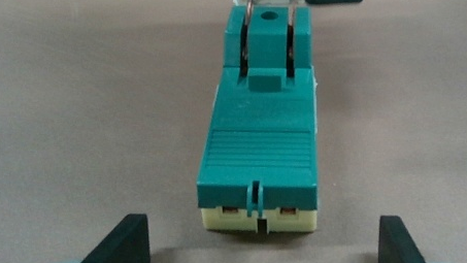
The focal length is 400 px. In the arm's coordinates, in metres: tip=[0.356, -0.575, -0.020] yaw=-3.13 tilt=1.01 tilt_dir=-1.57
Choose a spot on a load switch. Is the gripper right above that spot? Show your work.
Load switch: pixel (261, 136)
Where the gripper would land: (262, 240)
Gap right in the image ~ 0.000 m
Gap up in the image ~ 0.021 m
Image right, in the arm's axes = (cos(yaw), sin(yaw)) = (cos(-3.13), sin(-3.13)) = (-1.000, -0.012)
Image up, in the arm's axes = (-sin(yaw), cos(yaw)) = (0.012, -1.000)
Move = gap right * image right + gap up * image up = 0.000 * (-1.000, -0.012) + 0.021 * (0.012, -1.000) = (0.000, -0.021) m
Target = tip + move = (0.356, -0.575) + (0.000, -0.021) = (0.356, -0.596) m
Length of the move = sqrt(0.000**2 + (-0.021)**2) = 0.021 m
Lined up (within 0.02 m)? 0.021 >= 0.02, so no
